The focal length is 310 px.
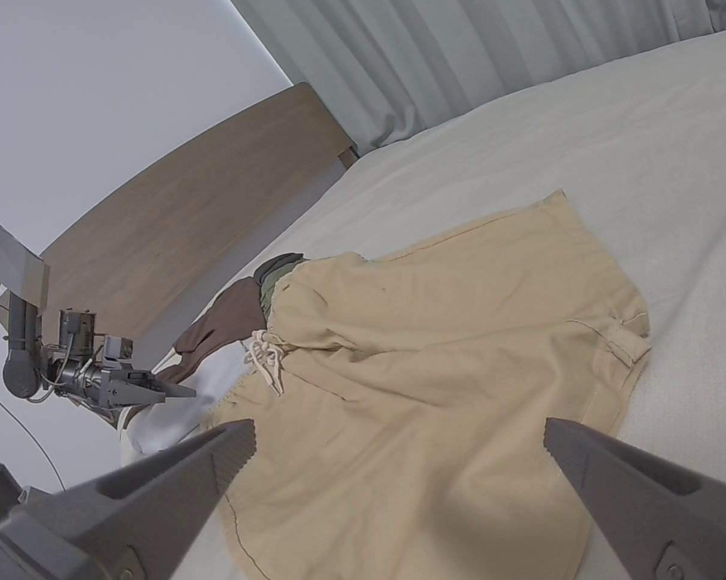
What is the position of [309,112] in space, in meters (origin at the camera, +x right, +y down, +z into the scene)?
(-0.261, -0.801, 1.293)

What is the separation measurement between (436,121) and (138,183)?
3.744 ft

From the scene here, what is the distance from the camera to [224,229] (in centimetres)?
106.6

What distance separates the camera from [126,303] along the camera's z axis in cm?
85.5

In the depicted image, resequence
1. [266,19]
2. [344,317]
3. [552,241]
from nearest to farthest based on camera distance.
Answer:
1. [552,241]
2. [344,317]
3. [266,19]

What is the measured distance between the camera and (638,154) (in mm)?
277

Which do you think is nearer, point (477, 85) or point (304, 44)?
point (477, 85)

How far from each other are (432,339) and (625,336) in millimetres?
140

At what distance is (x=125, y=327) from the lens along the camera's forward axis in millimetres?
843

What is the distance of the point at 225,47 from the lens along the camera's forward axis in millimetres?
1110

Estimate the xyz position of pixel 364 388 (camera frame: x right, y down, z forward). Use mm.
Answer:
(1, 92, 289)

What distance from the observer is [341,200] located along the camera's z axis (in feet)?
3.129

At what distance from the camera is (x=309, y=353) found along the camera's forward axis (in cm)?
38.2

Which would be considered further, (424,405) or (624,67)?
(624,67)

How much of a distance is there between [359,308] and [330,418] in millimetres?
136

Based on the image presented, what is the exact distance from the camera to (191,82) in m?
1.039

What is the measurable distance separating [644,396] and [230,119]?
139.3 centimetres

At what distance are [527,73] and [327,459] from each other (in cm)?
118.8

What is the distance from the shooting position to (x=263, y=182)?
116.8 cm

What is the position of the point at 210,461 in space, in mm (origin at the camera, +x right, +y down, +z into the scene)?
(-42, 47, 76)

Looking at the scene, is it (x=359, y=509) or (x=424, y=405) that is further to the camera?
(x=424, y=405)

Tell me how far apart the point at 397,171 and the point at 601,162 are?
58.7 centimetres

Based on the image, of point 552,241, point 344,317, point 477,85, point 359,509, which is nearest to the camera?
point 359,509
